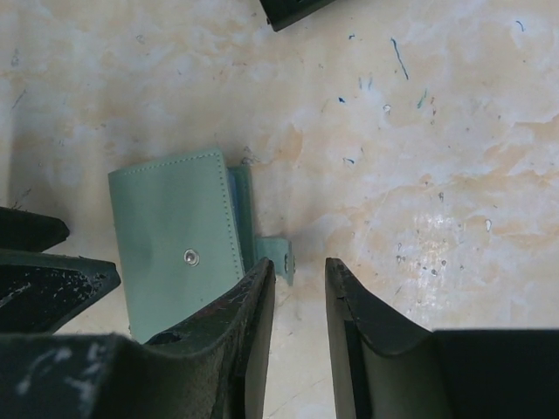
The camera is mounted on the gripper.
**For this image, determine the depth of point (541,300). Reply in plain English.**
Looking through the camera, point (541,300) is about 19.6 cm away.

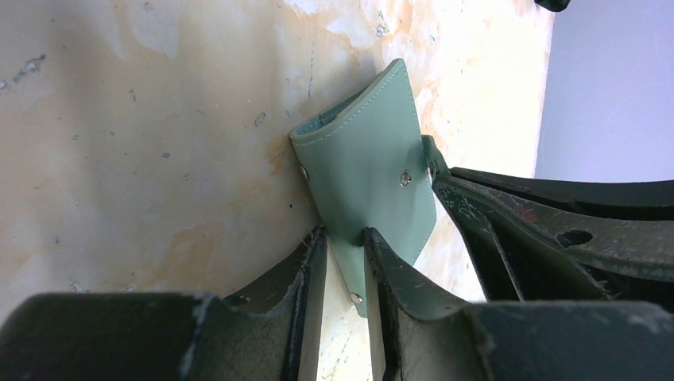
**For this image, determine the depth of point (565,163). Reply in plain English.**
Looking through the camera, point (565,163) is about 55.8 cm away.

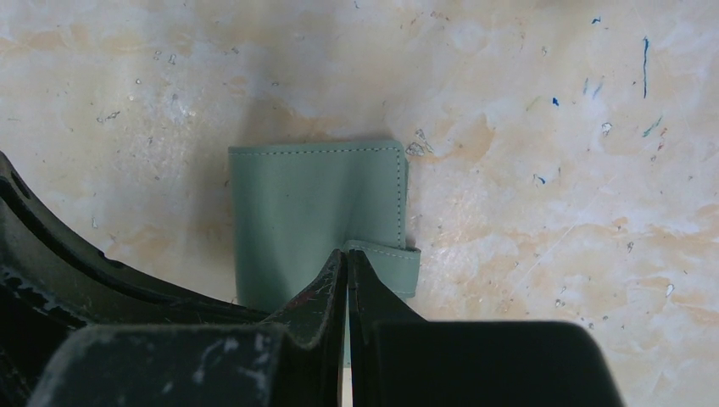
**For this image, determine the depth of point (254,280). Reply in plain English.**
Looking through the camera, point (254,280) is about 17.3 cm away.

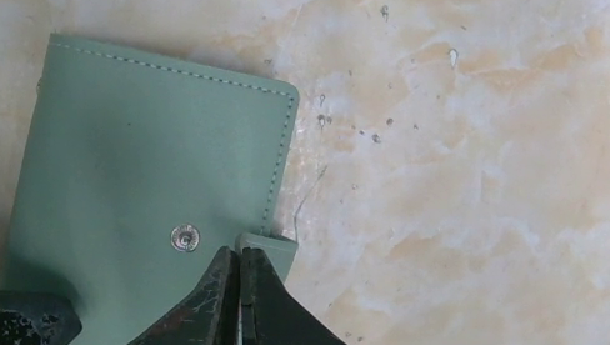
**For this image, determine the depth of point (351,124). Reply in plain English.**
Looking through the camera, point (351,124) is about 19.0 cm away.

